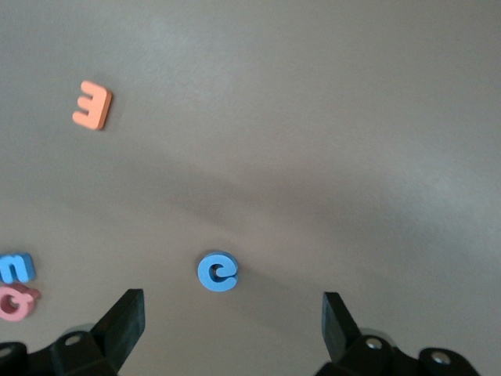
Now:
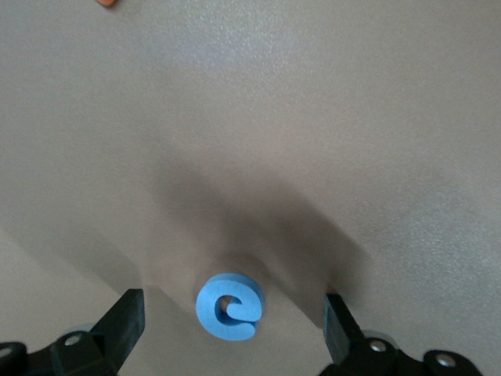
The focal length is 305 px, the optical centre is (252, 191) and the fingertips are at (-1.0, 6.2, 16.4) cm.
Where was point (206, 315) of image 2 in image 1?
[204, 276]
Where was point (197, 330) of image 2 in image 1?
[198, 287]
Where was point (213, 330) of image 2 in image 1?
[209, 286]
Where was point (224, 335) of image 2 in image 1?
[216, 288]
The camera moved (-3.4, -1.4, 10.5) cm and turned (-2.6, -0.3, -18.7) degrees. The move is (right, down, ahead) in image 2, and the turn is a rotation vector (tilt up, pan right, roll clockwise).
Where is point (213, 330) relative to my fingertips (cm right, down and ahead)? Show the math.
Same point in image 1: (209, 286)
Lens distortion: small
With the camera's turn undone = (209, 286) rotated by (2.6, 0.3, 18.7) degrees = (185, 253)
Shift in y = 253 - 330 = -77 px
Pixels from centre = 253 - 191 = 62 px
Depth = (focal length × move down - pixels from centre × move ahead) / shift = (305 × (-1.4) - 62 × 10.5) / (-77) = (-427 - 651) / (-77) = -1078 / (-77) = 14.0 cm
Right of the camera = (x - centre x) × depth / focal length = (213 - 252) × 14.0 / 305 = -1.8 cm
Down from the camera = (y - centre y) × depth / focal length = (330 - 191) × 14.0 / 305 = 6.4 cm
Offset = (right, down, depth) - fingertips = (-1.8, 6.4, 14.0) - (-1.0, 6.2, 16.4) = (-0.8, 0.2, -2.4) cm
Would closing now pinch that exact spot? yes
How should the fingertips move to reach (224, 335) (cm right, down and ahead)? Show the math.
Same point in image 1: (216, 288)
Lens distortion: small
With the camera's turn undone = (216, 288) rotated by (2.6, 0.3, 18.7) degrees = (191, 257)
Shift in y = 257 - 335 = -78 px
Pixels from centre = 257 - 191 = 66 px
Depth = (focal length × move down - pixels from centre × move ahead) / shift = (305 × (-1.4) - 66 × 10.5) / (-78) = (-427 - 693) / (-78) = -1120 / (-78) = 14.4 cm
Right of the camera = (x - centre x) × depth / focal length = (224 - 252) × 14.4 / 305 = -1.3 cm
Down from the camera = (y - centre y) × depth / focal length = (335 - 191) × 14.4 / 305 = 6.8 cm
Offset = (right, down, depth) - fingertips = (-1.3, 6.8, 14.4) - (-1.0, 6.2, 16.4) = (-0.3, 0.6, -2.0) cm
Would closing now pinch that exact spot? yes
